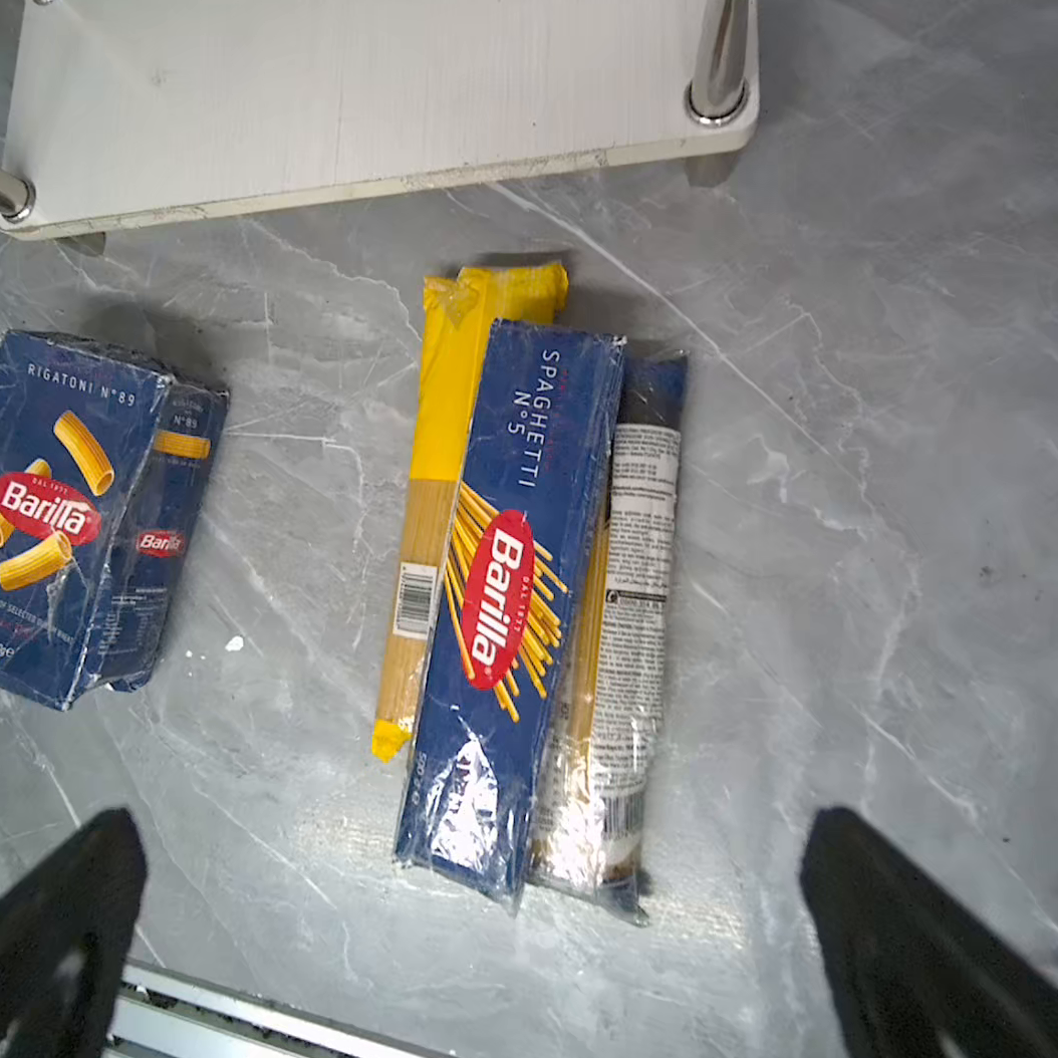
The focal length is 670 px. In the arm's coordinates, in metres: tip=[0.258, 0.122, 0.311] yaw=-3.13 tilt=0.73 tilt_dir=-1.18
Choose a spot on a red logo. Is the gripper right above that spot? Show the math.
Red logo: pixel (501, 563)
Spot straight below the gripper: (627, 668)
Gap right in the image: about -0.055 m
Gap up in the image: about 0.049 m
Image right, in the arm's axes = (cos(yaw), sin(yaw)) = (cos(-3.13), sin(-3.13)) = (-1.000, -0.012)
Image up, in the arm's axes = (-sin(yaw), cos(yaw)) = (0.012, -1.000)
Move = gap right * image right + gap up * image up = -0.055 * (-1.000, -0.012) + 0.049 * (0.012, -1.000) = (0.056, -0.048) m
New position = tip + move = (0.258, 0.122) + (0.056, -0.048) = (0.314, 0.074) m
Distance to move = sqrt(0.056^2 + (-0.048)^2) = 0.074 m
Lined up (within 0.02 m)? 0.074 >= 0.02, so no
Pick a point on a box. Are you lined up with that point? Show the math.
Box: pixel (46, 605)
Spot straight below the gripper: (627, 668)
Gap right in the image: about -0.354 m
Gap up in the image: about 0.029 m
Image right, in the arm's axes = (cos(yaw), sin(yaw)) = (cos(-3.13), sin(-3.13)) = (-1.000, -0.012)
Image up, in the arm's axes = (-sin(yaw), cos(yaw)) = (0.012, -1.000)
Move = gap right * image right + gap up * image up = -0.354 * (-1.000, -0.012) + 0.029 * (0.012, -1.000) = (0.354, -0.025) m
New position = tip + move = (0.258, 0.122) + (0.354, -0.025) = (0.612, 0.097) m
Distance to move = sqrt(0.354^2 + (-0.025)^2) = 0.355 m
Lined up (within 0.02 m)? 0.355 >= 0.02, so no
